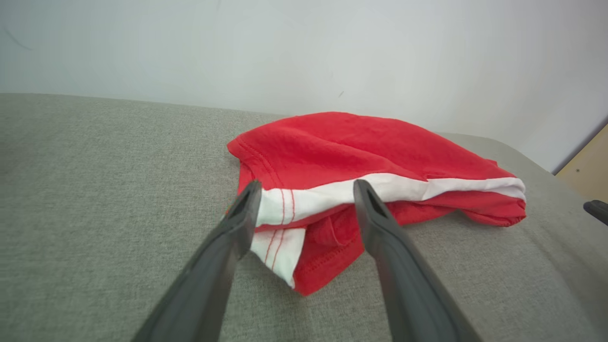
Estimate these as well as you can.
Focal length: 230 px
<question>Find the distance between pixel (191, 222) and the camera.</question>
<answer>15.9 centimeters.</answer>
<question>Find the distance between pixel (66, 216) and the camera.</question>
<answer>13.8 centimeters.</answer>
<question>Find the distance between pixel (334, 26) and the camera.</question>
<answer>43.7 centimeters.</answer>
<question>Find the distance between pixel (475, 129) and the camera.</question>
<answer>70.3 centimeters.</answer>
